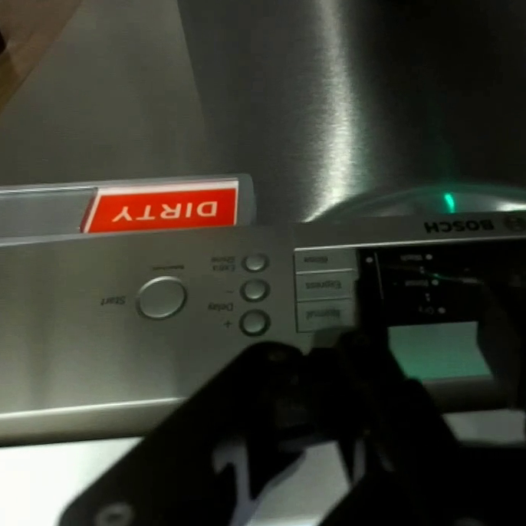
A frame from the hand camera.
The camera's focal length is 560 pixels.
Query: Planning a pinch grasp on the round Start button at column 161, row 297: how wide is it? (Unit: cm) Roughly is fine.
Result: around 2 cm
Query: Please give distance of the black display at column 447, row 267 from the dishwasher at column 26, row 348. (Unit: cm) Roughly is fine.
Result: around 18 cm
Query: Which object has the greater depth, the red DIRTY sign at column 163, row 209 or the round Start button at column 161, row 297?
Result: the red DIRTY sign
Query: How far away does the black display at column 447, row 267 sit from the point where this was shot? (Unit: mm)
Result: around 258 mm
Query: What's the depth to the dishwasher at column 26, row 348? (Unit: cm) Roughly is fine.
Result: around 23 cm
